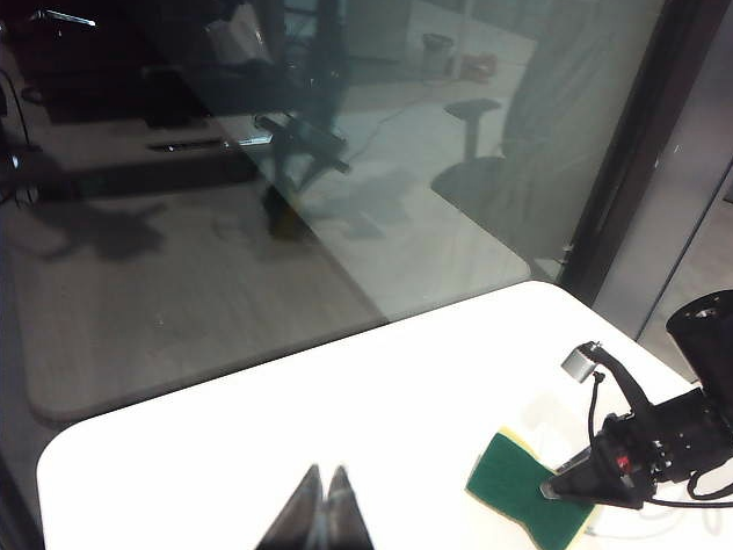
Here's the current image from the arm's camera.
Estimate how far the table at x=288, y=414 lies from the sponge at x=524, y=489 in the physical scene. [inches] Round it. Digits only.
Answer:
10
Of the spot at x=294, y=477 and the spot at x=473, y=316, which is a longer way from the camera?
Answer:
spot at x=473, y=316
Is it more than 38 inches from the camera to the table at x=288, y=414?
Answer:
no
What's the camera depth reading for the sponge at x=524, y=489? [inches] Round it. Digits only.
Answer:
20
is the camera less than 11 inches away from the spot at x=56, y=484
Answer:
no
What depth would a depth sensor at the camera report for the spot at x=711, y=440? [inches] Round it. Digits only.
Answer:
16
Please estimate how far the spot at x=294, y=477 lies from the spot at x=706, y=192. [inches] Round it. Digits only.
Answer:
33
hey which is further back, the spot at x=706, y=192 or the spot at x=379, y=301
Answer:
spot at x=706, y=192
